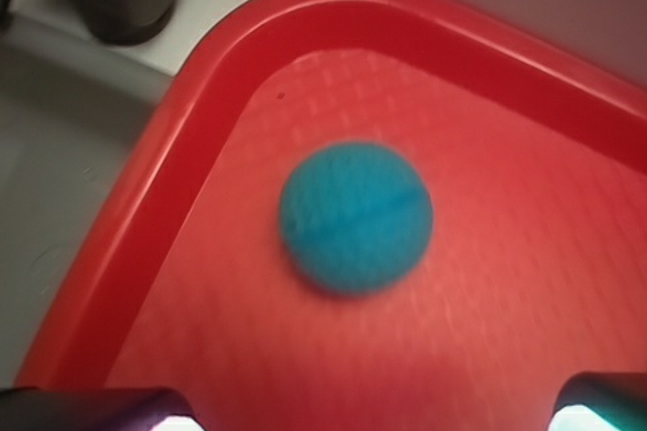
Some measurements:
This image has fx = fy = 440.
1. How wide is the blue ball at (354, 216), so I know how far to open the claw? Round it.
4 centimeters
2. What's the spatial distance between the blue ball at (354, 216) and the red tray at (156, 187)?
A: 6 centimeters B: 10 centimeters C: 15 centimeters
A
3. How far does the camera sit from the blue ball at (354, 216)?
A: 10 centimeters B: 6 centimeters
A
